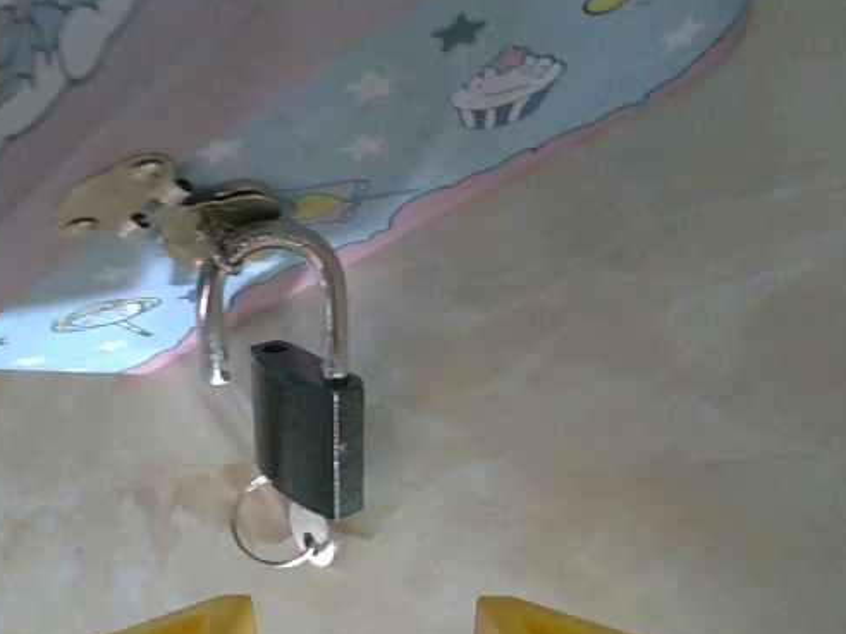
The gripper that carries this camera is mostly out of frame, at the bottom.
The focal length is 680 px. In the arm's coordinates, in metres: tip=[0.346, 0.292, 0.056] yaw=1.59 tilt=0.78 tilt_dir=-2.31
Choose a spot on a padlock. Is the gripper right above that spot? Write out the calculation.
Padlock: at (310, 401)
Where the gripper would land: (500, 569)
Gap right in the picture ~ -0.026 m
Gap up in the picture ~ 0.032 m
Picture right, in the arm's axes = (cos(yaw), sin(yaw)) = (cos(1.59), sin(1.59)) = (-0.019, 1.000)
Picture up, in the arm's axes = (-sin(yaw), cos(yaw)) = (-1.000, -0.019)
Move = gap right * picture right + gap up * picture up = -0.026 * (-0.019, 1.000) + 0.032 * (-1.000, -0.019) = (-0.032, -0.027) m
Goal = tip + move = (0.346, 0.292) + (-0.032, -0.027) = (0.314, 0.265) m
Length of the move = sqrt((-0.032)**2 + (-0.027)**2) = 0.042 m
Lined up (within 0.02 m)? 0.042 >= 0.02, so no
